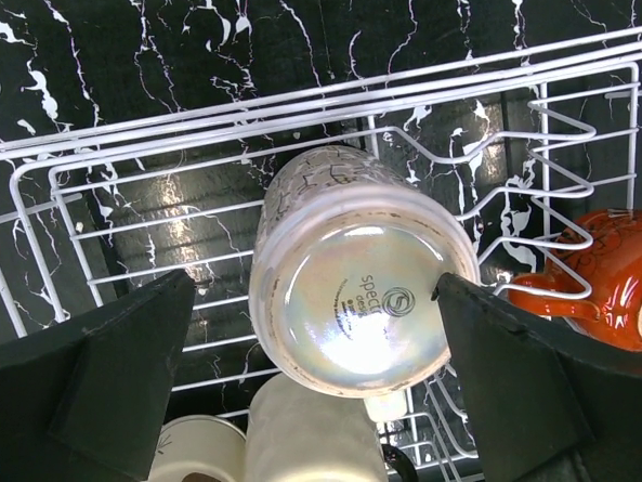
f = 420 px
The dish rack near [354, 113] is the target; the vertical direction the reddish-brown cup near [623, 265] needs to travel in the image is up.
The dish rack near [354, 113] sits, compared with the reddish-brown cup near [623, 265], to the left in the photo.
